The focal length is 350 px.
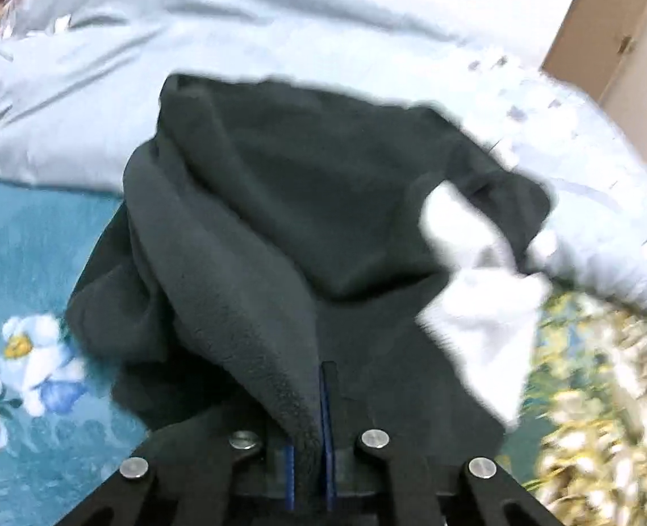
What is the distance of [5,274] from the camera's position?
21.3 centimetres

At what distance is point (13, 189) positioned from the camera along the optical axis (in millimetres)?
267

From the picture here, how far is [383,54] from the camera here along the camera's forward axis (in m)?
0.530

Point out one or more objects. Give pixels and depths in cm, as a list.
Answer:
- blue floral blanket (19, 244): 23.2 cm

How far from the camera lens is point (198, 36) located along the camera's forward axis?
403 millimetres

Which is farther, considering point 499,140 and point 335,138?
point 499,140

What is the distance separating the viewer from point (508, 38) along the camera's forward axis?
1055 mm

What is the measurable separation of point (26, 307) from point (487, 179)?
1.285ft

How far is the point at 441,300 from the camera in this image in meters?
0.181

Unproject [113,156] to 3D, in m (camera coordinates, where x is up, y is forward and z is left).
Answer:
(0.104, 0.278, 0.197)

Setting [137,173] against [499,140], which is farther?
[499,140]

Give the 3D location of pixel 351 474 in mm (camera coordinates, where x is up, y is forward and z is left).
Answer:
(-46, 67, -7)

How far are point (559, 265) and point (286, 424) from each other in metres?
0.353

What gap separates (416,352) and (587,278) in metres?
0.297

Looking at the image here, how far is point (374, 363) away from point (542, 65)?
1.632m

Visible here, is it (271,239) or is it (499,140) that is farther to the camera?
(499,140)

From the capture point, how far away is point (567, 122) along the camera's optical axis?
61.5 cm

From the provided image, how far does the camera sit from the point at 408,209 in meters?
0.204
